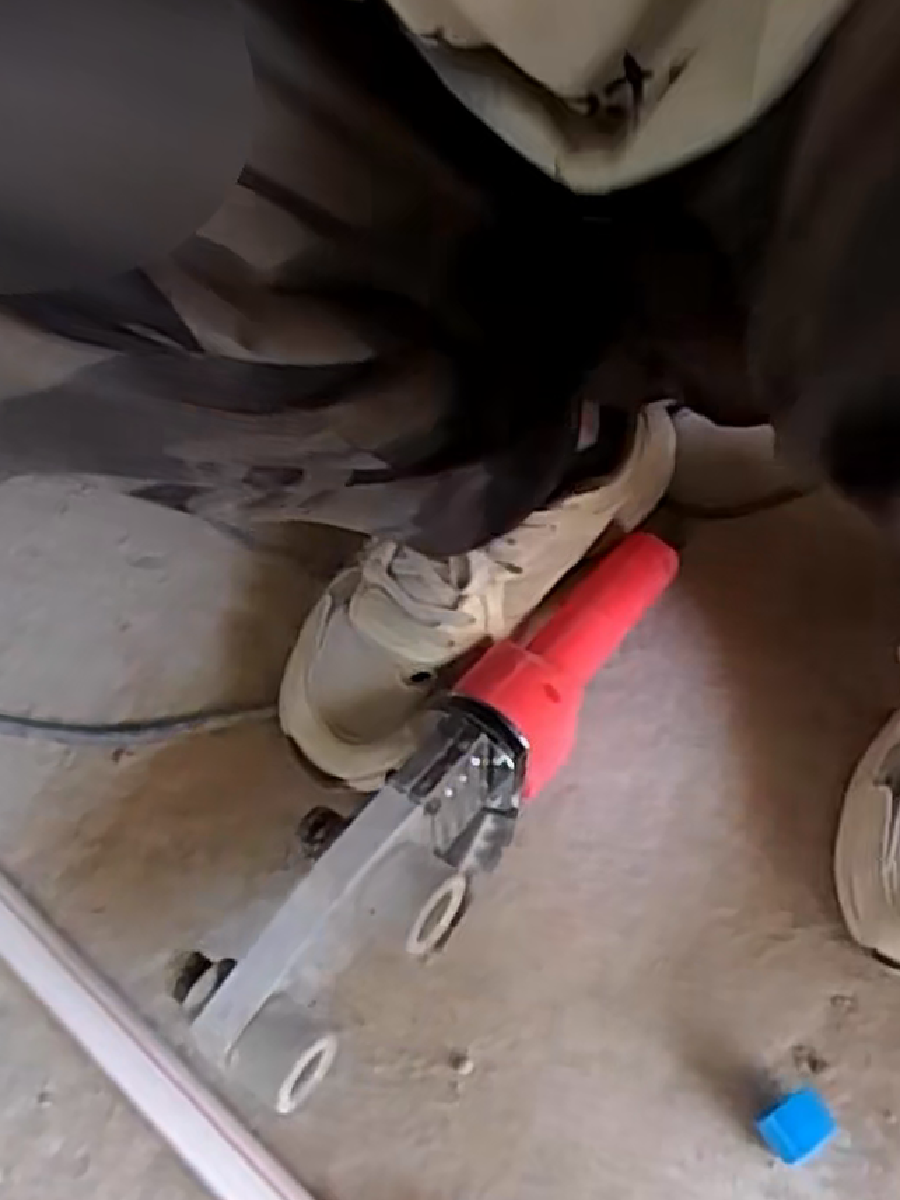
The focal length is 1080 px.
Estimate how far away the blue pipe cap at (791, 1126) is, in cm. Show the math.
Edges: (768, 1151), (825, 1102)
True span ≈ 3.1 cm
Span in the image = √((825 − 768)² + (1151 − 1102)²) = 75 px
Distance from the camera = focal length × true span ÷ span in the image = 1080 × 3.1 ÷ 75 = 44.6 cm
